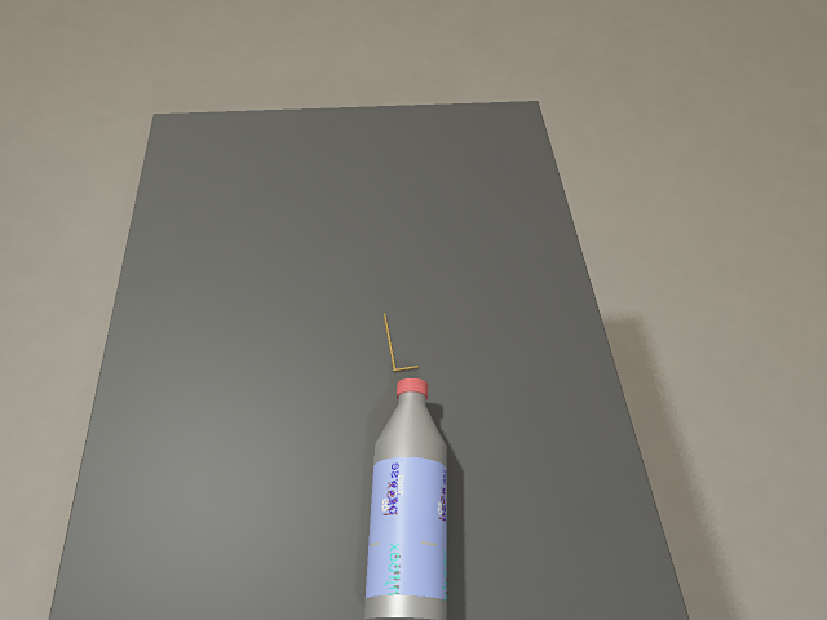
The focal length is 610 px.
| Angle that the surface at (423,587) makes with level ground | 23 degrees |
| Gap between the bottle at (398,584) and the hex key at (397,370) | 0.04 m |
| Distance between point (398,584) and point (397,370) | 0.22 m |
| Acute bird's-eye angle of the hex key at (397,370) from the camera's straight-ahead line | 13 degrees |
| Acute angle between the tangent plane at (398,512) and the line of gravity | 74 degrees |
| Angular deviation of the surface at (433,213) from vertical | 90 degrees |
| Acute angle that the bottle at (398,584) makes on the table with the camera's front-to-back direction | 1 degree |
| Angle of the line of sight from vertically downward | 32 degrees |
